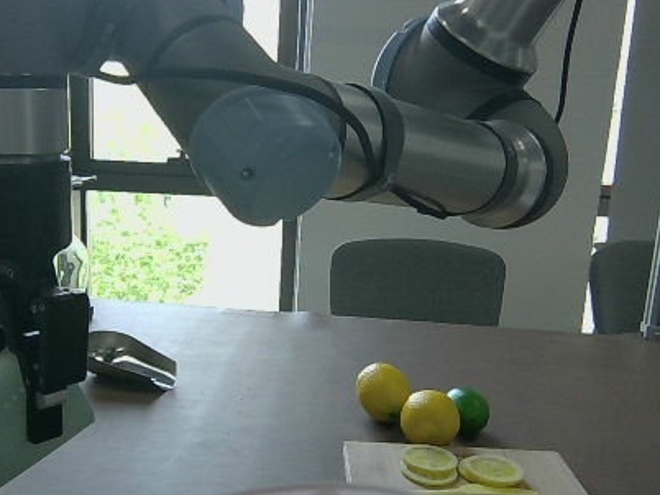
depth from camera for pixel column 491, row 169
~0.608 m

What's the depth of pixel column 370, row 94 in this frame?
~0.528 m

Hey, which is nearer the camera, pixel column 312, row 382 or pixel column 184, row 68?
pixel column 184, row 68

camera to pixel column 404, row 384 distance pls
~0.945 m

